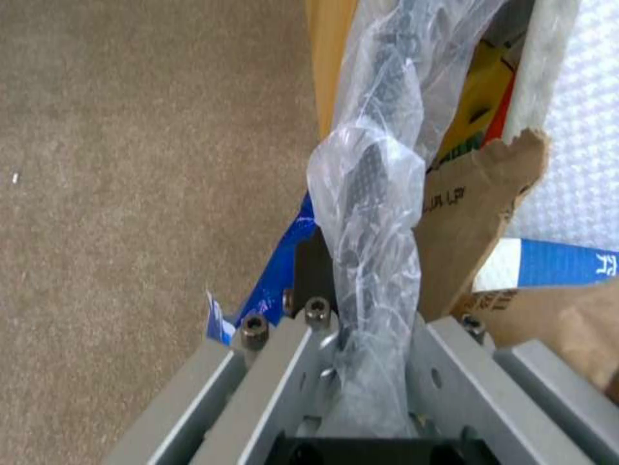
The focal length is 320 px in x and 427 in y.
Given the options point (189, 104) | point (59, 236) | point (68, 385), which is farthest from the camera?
point (189, 104)

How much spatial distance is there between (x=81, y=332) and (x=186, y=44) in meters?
0.384

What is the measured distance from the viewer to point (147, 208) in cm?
45.8

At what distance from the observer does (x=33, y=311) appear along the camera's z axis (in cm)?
40.2

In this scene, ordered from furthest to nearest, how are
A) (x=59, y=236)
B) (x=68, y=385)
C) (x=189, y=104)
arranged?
(x=189, y=104) → (x=59, y=236) → (x=68, y=385)

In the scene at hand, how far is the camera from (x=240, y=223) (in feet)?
1.533

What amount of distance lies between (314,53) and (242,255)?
299 millimetres

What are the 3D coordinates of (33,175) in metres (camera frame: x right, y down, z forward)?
(-0.402, -0.065, 0.454)

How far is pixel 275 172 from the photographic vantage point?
0.498 m

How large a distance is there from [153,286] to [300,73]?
1.177 ft

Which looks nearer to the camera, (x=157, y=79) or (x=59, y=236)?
(x=59, y=236)

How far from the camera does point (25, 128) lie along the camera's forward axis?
0.474m

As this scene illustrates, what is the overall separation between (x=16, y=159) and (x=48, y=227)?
0.103m

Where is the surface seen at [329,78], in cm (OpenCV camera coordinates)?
(3.1, -17.8, 47.6)

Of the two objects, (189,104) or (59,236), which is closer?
(59,236)

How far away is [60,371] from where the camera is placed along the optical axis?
38.6 centimetres

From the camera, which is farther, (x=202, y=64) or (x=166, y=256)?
(x=202, y=64)

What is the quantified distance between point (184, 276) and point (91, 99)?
0.279 meters

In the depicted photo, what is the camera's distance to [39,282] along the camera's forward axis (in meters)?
0.413

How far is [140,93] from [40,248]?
22.7cm

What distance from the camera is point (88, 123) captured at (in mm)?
488

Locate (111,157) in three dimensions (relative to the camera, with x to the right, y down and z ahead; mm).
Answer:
(-300, -89, 476)

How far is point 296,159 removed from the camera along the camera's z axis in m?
0.509
